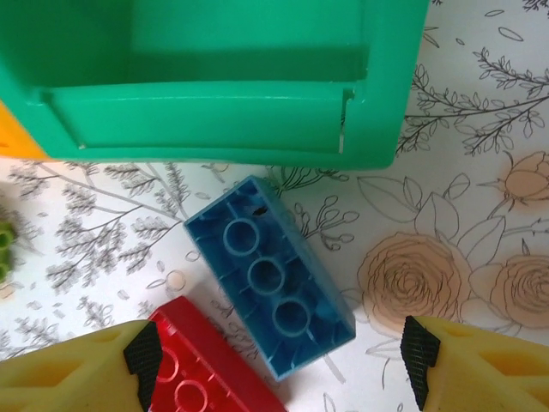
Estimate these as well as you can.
The distance separating the upturned blue brick at <270, 275> from the fingertips is 3 cm.
The lateral move that lines the hand up with the red brick at <206, 369> is 3 cm left.
The approach-axis offset between the TCP and the red brick at <206, 369> is 2 cm.
